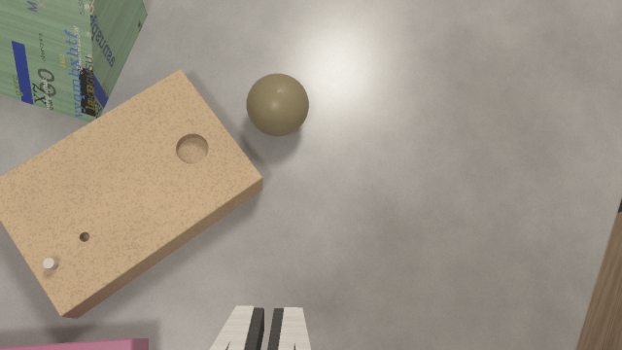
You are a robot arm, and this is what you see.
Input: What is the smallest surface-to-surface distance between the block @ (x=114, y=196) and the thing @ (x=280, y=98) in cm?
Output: roughly 1.7 cm
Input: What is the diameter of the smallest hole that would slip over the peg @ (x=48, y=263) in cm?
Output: roughly 0.6 cm
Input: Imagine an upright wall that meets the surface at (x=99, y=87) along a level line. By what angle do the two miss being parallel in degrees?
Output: roughly 0 deg
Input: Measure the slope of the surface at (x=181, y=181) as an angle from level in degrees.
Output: roughly 0 deg
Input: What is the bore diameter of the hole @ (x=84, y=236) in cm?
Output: roughly 0.6 cm
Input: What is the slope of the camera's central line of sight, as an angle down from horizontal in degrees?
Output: roughly 72 deg
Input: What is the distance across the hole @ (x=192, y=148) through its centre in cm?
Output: roughly 1.9 cm
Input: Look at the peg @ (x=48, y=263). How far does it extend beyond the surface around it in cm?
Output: roughly 0.7 cm
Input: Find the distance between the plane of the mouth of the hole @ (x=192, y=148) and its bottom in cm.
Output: roughly 0.7 cm
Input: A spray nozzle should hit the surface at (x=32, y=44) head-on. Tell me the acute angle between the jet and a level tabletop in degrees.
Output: roughly 31 deg
